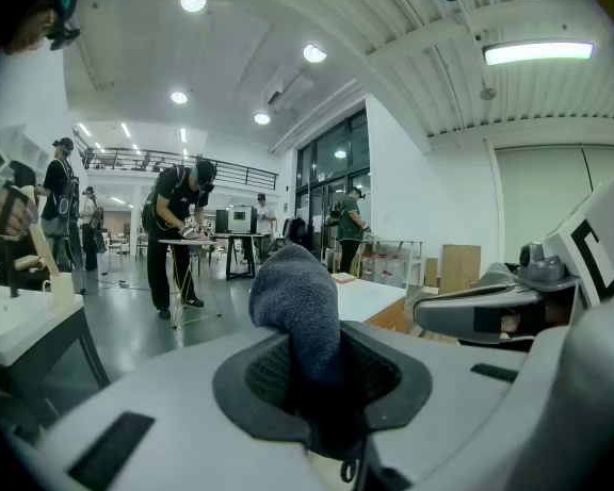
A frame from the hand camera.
Q: Is it point (448, 245) or point (375, 304) that's closer to the camera?
A: Point (375, 304)
Q: Could you tell me how far apart point (448, 245) and point (353, 97) really are?
A: ~4.30 meters
Q: Give the 3D distance separating point (410, 146) and point (189, 341).
A: ~4.25 meters
Q: checking depth order, point (189, 341) or point (410, 146) nearer the camera?
A: Point (189, 341)
